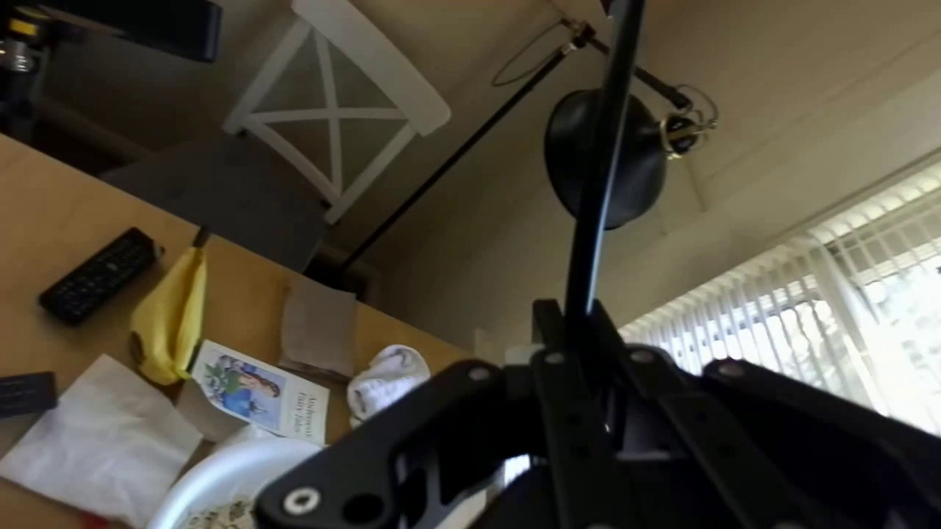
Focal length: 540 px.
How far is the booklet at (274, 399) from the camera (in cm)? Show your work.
Real size ≈ 20.0 cm
Opposite edges: (194, 366), (325, 420)
Apparent size = sqrt((325 - 194)^2 + (420 - 366)^2) = 142 px
Depth = focal length * real size / apparent size = 540 * 20.0 / 142 = 76.1 cm
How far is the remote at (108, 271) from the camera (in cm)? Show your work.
Real size ≈ 15.8 cm
Opposite edges: (53, 314), (151, 239)
Apparent size = sqrt((151 - 53)^2 + (314 - 239)^2) = 123 px
Depth = focal length * real size / apparent size = 540 * 15.8 / 123 = 69.4 cm
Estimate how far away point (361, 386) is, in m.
0.87
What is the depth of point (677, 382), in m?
0.12
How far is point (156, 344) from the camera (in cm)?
67.6
